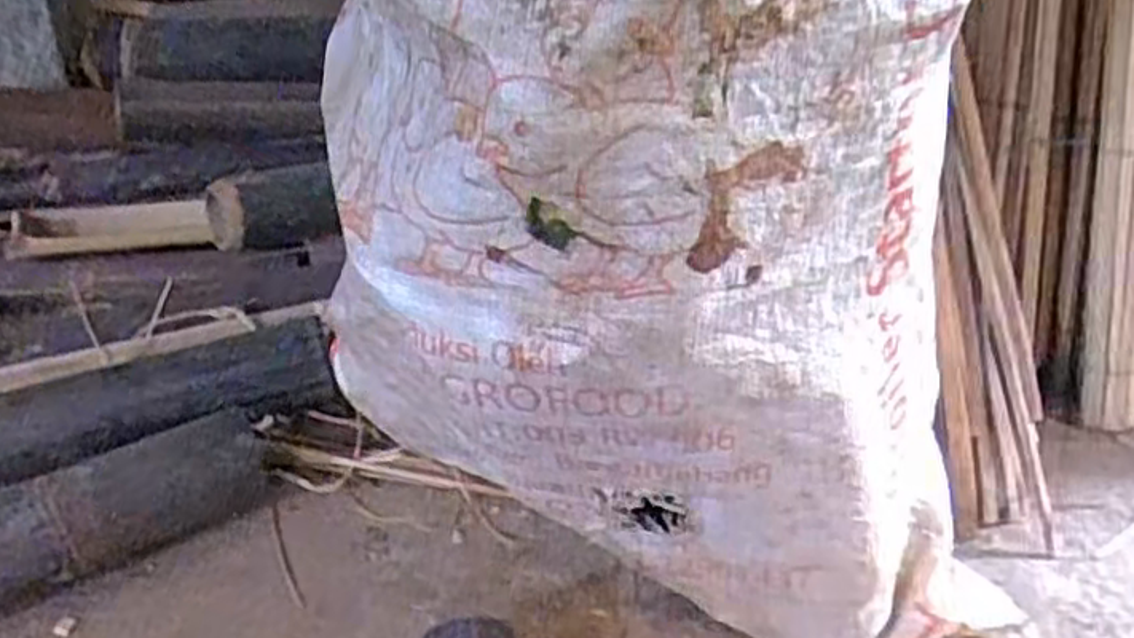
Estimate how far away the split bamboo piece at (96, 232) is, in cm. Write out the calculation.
Opposite edges: (8, 237), (210, 221)
True size ≈ 20.4 cm
Size in pixels = √((210 − 8)² + (237 − 221)²) = 203 px
Focal length ≈ 1010 px
Distance = focal length × true size / size in pixels = 1010 × 20.4 / 203 = 101.5 cm
